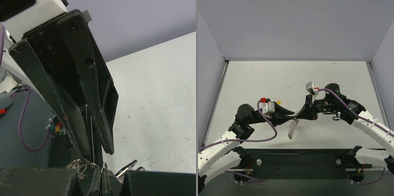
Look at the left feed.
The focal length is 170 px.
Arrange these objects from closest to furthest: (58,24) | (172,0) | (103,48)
(58,24)
(172,0)
(103,48)

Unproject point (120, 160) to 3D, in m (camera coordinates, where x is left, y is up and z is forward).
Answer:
(-0.055, -0.152, 0.414)

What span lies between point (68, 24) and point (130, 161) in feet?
1.169

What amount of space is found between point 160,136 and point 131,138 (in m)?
0.071

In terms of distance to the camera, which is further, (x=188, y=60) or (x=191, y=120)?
(x=188, y=60)

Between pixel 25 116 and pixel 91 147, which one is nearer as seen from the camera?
pixel 91 147

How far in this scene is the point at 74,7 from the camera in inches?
22.91

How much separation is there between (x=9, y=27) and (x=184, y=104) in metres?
0.437

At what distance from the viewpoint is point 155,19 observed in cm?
63.3

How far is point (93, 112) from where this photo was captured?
14.0 cm

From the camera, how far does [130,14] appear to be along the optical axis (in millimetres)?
612

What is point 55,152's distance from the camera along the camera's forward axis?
0.494 metres

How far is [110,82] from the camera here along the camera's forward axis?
0.607 feet

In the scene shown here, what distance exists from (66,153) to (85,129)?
350 mm

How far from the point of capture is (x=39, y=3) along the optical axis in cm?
14.0

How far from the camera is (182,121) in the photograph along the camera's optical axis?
418 mm

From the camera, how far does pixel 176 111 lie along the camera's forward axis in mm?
440

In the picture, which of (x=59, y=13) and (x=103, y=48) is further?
(x=103, y=48)

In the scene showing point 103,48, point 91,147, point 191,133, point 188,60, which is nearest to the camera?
point 91,147

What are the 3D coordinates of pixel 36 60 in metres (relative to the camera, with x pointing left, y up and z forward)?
(0.052, 0.032, 0.143)

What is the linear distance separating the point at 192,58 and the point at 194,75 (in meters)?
0.084

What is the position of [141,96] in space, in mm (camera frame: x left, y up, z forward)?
(-134, 4, 515)

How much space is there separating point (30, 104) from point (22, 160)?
0.791 ft
